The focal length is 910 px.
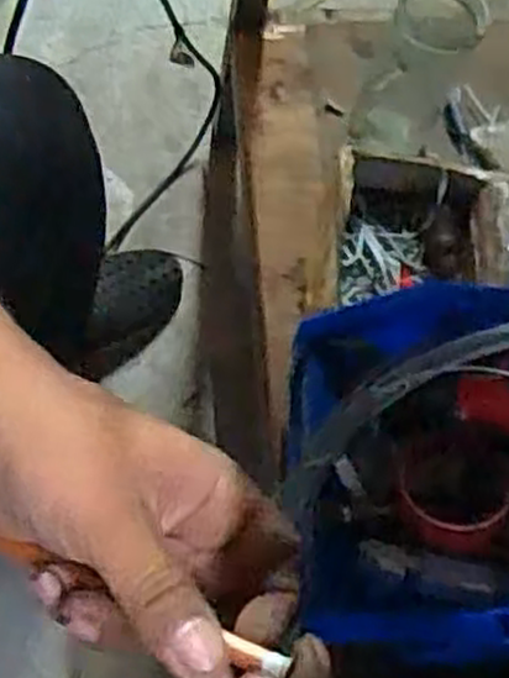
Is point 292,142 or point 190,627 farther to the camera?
point 292,142

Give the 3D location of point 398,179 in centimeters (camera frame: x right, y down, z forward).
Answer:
(11.5, -12.9, 73.2)

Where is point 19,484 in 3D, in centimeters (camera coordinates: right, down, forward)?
(-7.9, 4.8, 30.8)

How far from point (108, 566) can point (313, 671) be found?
0.070 meters

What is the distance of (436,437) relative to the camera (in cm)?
62.0

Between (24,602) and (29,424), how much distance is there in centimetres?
59.3

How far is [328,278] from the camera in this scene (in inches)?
26.62

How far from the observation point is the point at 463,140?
825 mm

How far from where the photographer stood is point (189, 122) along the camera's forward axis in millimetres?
1025

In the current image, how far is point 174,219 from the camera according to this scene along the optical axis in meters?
0.993

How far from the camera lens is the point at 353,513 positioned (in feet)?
1.965

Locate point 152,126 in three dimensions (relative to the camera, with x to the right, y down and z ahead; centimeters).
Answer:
(-11.8, -24.7, 103.0)

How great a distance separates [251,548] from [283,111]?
54.1 cm

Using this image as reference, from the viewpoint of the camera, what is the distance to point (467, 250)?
0.719 metres

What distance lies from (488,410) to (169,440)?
1.035 ft

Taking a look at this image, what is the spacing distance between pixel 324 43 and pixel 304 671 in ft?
2.149

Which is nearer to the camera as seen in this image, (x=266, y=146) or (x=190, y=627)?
(x=190, y=627)

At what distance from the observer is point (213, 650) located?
28.5 centimetres

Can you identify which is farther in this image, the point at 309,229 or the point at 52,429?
the point at 309,229

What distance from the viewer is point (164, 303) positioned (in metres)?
0.917

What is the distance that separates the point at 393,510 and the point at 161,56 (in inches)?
26.89
